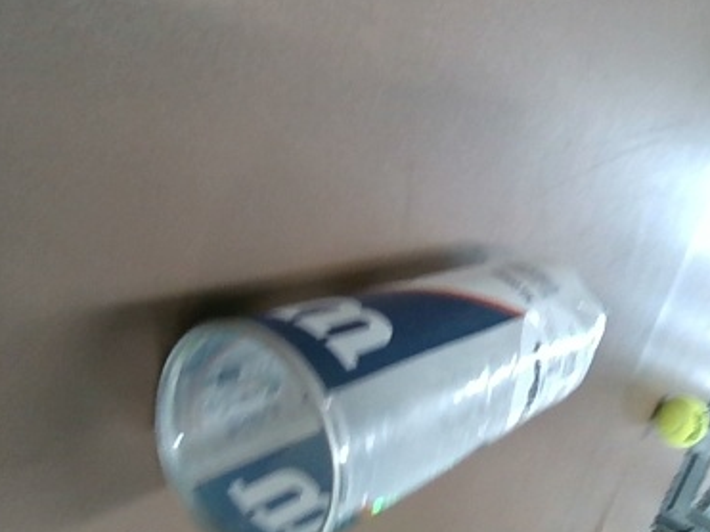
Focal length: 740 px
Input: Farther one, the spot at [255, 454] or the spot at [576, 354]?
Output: The more distant is the spot at [576, 354].
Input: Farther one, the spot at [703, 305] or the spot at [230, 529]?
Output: The more distant is the spot at [703, 305].
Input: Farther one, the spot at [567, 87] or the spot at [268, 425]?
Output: The more distant is the spot at [567, 87].
